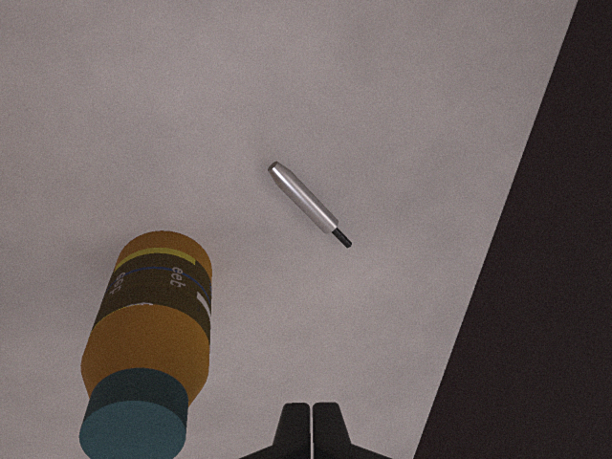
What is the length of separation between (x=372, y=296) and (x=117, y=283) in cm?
12.3

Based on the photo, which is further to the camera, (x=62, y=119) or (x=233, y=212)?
(x=233, y=212)

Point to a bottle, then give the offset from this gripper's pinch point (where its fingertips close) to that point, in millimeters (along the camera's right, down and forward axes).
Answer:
(147, 349), offset (-51, -21, 8)

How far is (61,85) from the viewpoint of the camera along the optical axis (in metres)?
0.18

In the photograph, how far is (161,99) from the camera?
0.19 meters

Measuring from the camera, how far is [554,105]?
0.72 m

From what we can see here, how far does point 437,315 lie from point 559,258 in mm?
522

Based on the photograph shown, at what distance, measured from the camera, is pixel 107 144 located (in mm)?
193

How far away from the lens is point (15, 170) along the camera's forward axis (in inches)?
7.57

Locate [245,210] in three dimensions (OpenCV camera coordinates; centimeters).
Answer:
(-2.7, -0.8, 21.5)

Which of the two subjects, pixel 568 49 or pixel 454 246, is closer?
pixel 454 246

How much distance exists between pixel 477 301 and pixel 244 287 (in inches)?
29.55

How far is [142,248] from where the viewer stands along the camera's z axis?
201 millimetres

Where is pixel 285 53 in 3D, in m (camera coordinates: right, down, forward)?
(-0.008, -0.067, 0.187)

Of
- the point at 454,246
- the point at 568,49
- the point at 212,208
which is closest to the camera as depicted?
the point at 212,208

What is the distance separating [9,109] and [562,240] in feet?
2.29

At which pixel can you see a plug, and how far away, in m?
[306,201], 0.208 m

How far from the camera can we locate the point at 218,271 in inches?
8.95

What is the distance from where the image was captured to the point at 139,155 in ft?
0.65
